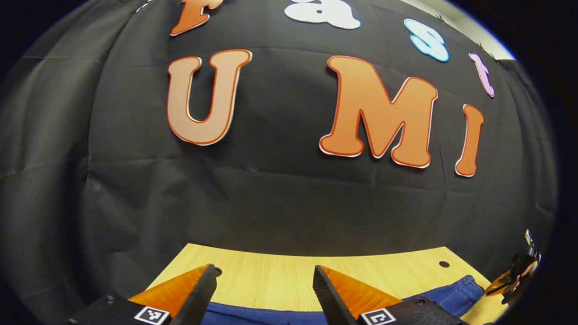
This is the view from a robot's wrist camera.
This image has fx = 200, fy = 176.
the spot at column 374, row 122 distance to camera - 19.6 in
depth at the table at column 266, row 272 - 20.2 in
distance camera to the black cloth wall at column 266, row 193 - 21.7 in
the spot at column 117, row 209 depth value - 19.4 in
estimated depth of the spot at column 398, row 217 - 22.7 in
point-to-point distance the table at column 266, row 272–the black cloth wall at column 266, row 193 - 11.3 in
